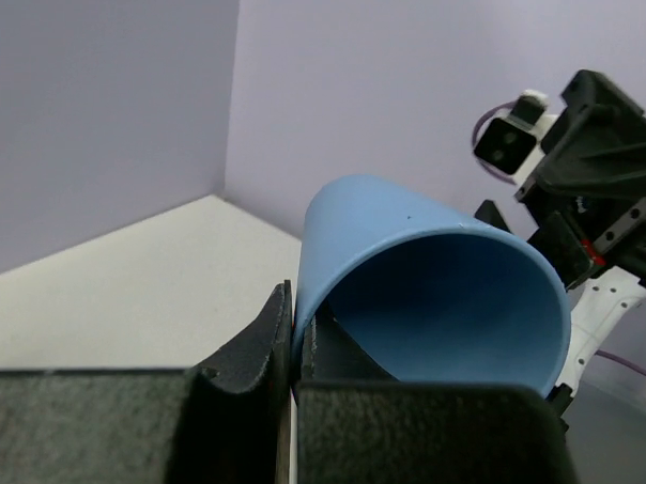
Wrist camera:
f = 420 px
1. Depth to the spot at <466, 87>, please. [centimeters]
68.4
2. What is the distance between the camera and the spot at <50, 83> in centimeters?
61.3
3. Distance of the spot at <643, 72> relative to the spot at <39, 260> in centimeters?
96.8
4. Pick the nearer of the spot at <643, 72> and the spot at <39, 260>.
spot at <643, 72>
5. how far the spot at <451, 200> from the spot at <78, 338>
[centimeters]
64.6
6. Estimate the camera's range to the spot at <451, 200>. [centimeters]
76.3
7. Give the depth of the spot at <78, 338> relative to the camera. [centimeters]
59.1
